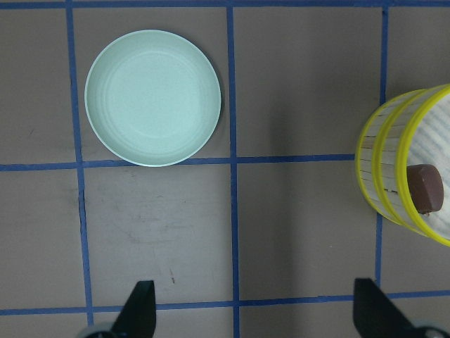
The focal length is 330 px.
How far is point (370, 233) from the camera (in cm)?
54.5
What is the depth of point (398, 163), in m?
0.409
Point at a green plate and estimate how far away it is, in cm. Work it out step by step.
Location: (152, 89)
Edge pixels: (85, 98), (220, 98)
Span in the image = 220 - 85 = 135 px
Physical span: about 19.9 cm
Depth = focal length * physical span / span in the image = 330 * 19.9 / 135 = 48.6 cm
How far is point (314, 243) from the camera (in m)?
0.542
